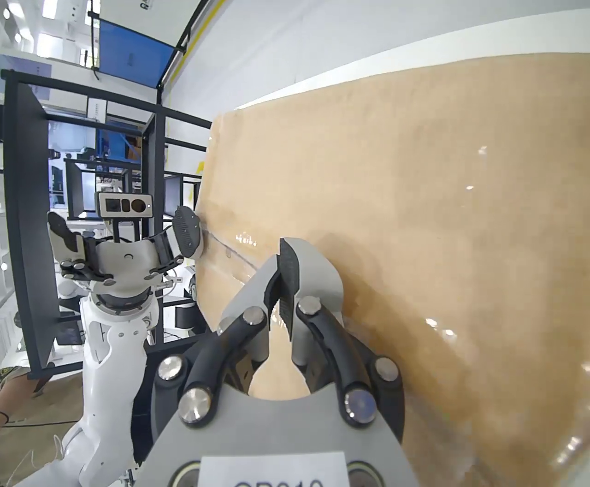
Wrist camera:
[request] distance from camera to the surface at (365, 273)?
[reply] 117 millimetres
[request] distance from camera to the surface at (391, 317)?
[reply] 105 millimetres
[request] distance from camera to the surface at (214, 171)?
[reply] 263 millimetres
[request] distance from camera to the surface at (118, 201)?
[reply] 271 millimetres
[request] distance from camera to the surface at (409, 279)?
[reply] 101 millimetres
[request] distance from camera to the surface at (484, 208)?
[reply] 82 millimetres
